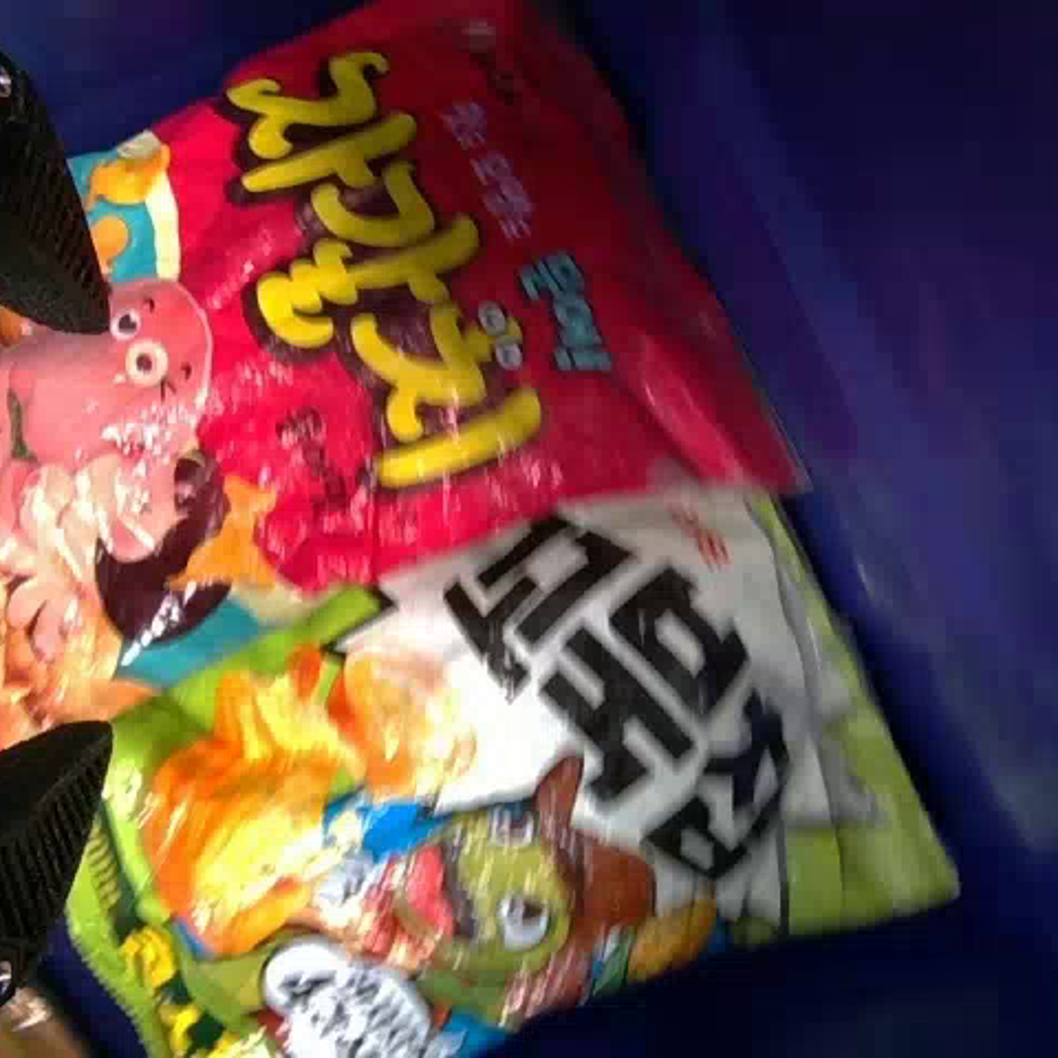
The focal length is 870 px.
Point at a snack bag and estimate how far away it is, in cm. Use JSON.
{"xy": [549, 770], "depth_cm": 21.4}
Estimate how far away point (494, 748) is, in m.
0.213
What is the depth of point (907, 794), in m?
0.228
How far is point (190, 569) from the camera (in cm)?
21.0
